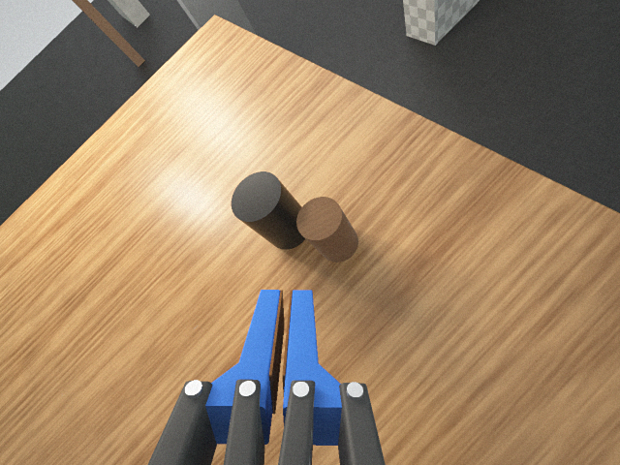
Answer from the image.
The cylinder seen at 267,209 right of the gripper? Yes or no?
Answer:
no
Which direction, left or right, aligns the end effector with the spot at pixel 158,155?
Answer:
left
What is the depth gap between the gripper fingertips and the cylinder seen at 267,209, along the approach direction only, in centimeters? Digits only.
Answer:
13.3
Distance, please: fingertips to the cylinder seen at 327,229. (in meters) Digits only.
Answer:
0.119
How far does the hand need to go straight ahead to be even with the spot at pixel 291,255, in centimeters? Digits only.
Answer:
16.0
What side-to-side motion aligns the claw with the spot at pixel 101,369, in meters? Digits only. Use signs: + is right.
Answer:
-0.223
